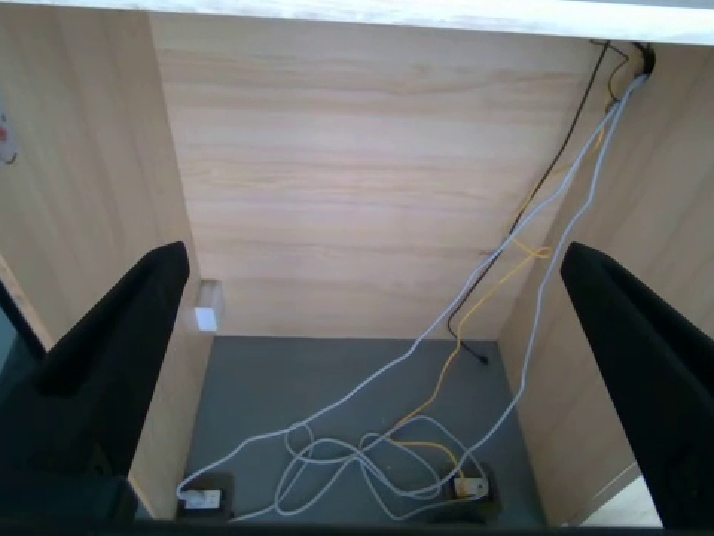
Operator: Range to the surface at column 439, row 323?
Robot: That's 121.0 cm.
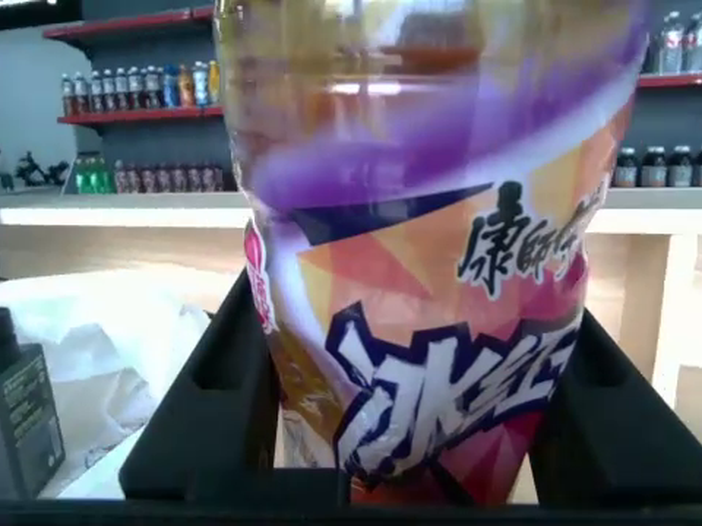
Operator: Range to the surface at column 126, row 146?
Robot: That's 222.4 cm.
